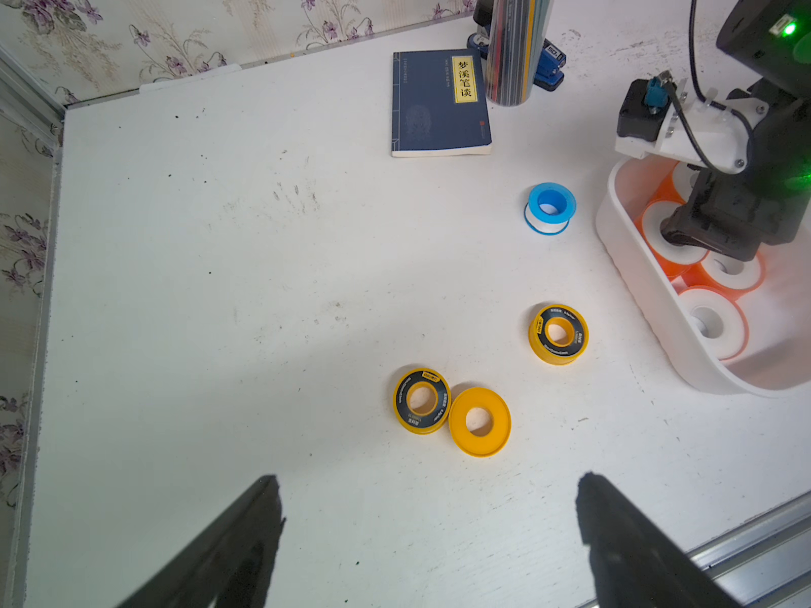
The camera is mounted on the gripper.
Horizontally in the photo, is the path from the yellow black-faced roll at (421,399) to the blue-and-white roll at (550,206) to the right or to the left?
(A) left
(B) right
B
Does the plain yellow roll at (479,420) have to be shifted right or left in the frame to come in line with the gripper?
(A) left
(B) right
A
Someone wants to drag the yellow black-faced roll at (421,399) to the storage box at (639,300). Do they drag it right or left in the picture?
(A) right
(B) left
A
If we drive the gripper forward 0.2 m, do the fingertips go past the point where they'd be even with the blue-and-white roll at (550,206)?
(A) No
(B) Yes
A
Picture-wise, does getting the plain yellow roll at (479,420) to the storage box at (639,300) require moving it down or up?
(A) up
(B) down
A
